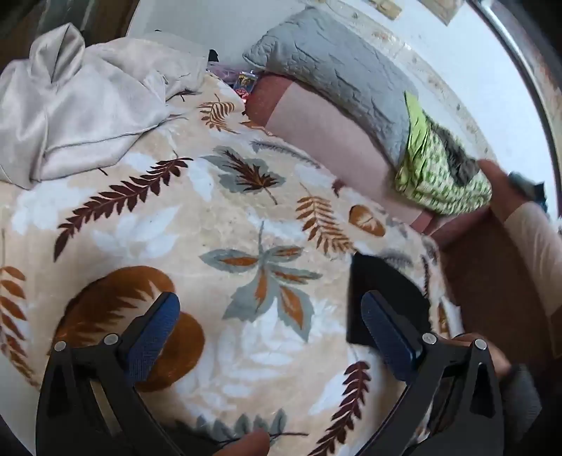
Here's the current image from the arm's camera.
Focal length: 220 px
Need to know the nearer one: the surface at (245, 404) or the surface at (403, 146).
Answer: The surface at (245, 404)
How far into the scene is the surface at (132, 229), counting from the camera?
Answer: 7.7 inches
Please tell me whether the surface at (281, 168) or the surface at (317, 241) is farther from the camera.
Answer: The surface at (281, 168)
How far from the camera would you say the surface at (203, 400) is?
Answer: 5.3 inches
Guess how far the surface at (299, 267) is from the lens.
Answer: 11.5 inches
